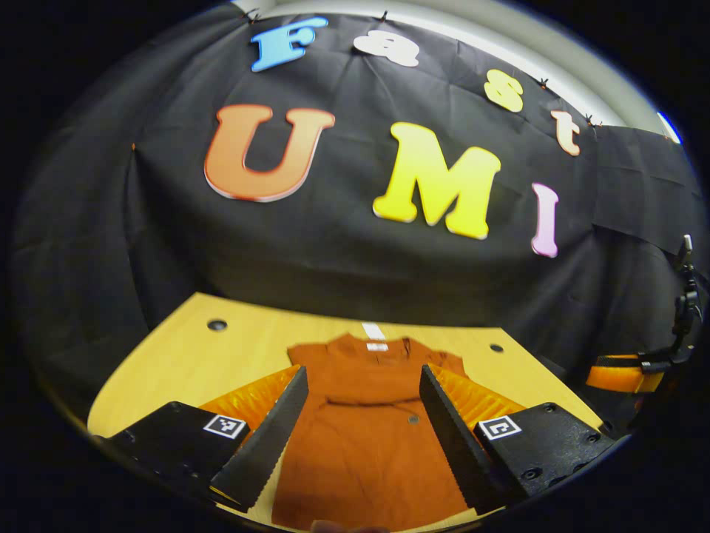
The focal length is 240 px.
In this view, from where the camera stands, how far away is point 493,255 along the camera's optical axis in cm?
67.6

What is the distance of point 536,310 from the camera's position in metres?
0.791

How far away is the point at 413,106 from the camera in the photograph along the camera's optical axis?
0.517m

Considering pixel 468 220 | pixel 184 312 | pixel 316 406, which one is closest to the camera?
pixel 316 406

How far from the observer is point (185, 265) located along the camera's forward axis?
58.2 cm

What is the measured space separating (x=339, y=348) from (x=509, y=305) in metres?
0.680

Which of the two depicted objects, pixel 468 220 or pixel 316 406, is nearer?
pixel 316 406

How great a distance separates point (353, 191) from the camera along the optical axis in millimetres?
578

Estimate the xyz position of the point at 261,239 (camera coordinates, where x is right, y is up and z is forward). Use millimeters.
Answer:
(-247, 81, 585)

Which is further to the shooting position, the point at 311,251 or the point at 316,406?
the point at 311,251

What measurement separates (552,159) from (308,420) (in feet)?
3.858

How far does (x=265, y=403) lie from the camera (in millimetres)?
90

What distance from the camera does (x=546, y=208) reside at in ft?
2.112

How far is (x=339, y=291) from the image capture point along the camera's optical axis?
669 mm

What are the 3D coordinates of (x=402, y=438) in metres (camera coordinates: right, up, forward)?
(0.068, -0.302, 0.268)

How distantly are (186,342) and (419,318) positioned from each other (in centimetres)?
67.5

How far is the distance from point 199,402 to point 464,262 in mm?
772

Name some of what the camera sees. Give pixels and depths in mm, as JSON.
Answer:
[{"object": "small square black-and-white marker", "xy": [225, 425], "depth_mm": 60}]
